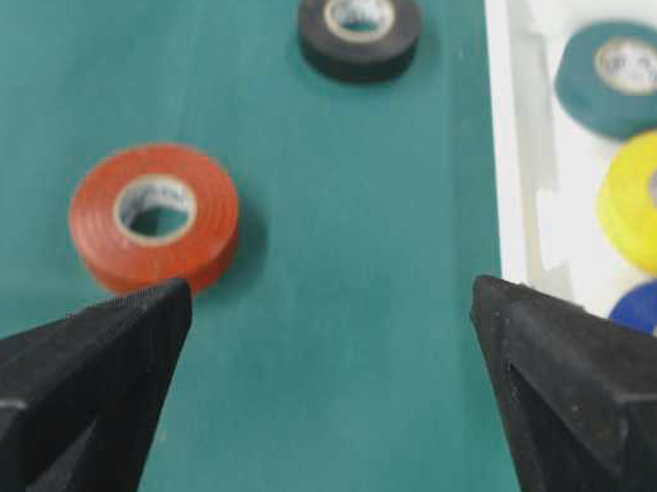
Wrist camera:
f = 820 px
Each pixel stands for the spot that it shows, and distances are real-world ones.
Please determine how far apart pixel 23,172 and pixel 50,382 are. ~31.8 centimeters
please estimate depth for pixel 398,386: ~34.2 centimeters
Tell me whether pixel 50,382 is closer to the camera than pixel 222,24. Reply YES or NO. YES
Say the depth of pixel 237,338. ~35.1 centimeters
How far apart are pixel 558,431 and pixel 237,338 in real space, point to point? ~24.0 centimeters
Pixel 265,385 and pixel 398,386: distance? ~5.5 centimeters
